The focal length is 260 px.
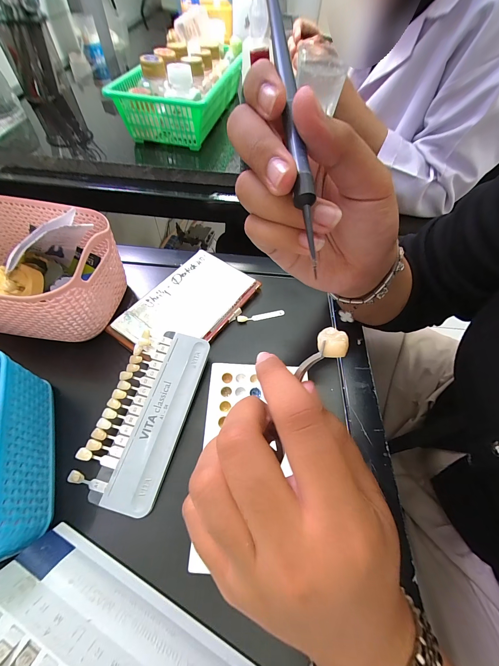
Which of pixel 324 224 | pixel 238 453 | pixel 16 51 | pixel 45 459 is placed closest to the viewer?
pixel 238 453

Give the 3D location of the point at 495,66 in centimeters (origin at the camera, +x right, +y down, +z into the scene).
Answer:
(33.8, -36.7, 35.3)

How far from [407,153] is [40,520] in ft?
2.168

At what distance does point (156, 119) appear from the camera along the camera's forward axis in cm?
33.1

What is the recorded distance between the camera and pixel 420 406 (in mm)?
367

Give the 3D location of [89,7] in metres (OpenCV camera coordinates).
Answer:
(-0.361, -0.733, 0.578)

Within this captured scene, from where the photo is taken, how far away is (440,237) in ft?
0.842

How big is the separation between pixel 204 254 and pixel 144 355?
148 millimetres

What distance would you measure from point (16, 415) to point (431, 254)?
39.0 centimetres

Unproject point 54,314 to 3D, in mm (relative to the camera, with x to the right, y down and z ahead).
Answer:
(-161, -15, 212)

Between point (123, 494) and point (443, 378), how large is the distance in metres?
0.424

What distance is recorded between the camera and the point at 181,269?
1.007 feet

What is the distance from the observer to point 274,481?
86mm

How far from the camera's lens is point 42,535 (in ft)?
0.562

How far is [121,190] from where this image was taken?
0.327 metres

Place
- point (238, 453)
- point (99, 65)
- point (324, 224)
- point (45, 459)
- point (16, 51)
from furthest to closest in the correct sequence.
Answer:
point (99, 65), point (16, 51), point (45, 459), point (324, 224), point (238, 453)

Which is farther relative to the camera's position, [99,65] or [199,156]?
[99,65]

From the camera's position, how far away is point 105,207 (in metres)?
0.335

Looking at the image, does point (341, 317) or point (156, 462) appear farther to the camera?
point (341, 317)

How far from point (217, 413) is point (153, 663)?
0.457 ft

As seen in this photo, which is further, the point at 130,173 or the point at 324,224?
the point at 130,173

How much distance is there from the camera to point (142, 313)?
271mm

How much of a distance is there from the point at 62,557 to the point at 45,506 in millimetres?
35
